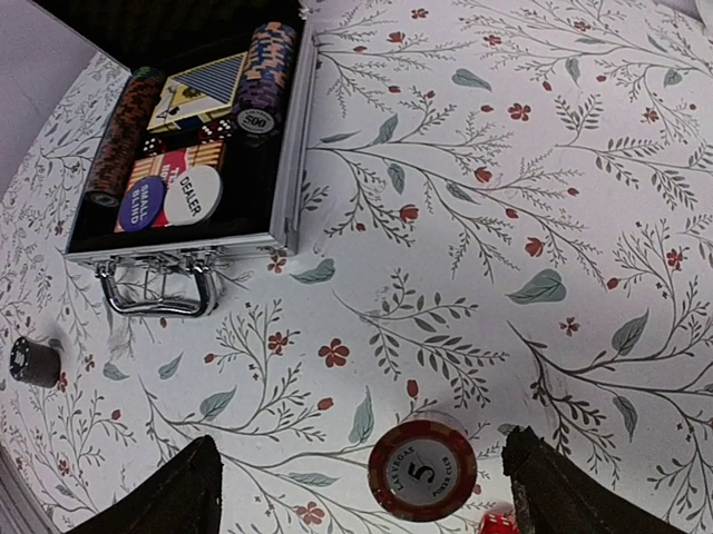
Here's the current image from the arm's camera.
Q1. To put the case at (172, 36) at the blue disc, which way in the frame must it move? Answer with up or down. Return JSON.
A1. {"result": "down"}

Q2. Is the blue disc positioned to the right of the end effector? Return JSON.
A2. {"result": false}

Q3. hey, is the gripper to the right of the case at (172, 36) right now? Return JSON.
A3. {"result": true}

